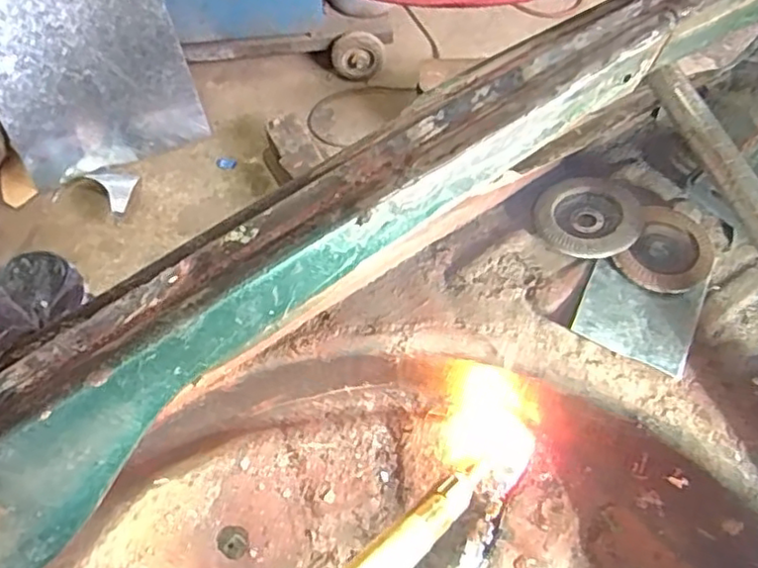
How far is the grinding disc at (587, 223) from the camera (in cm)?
55.0
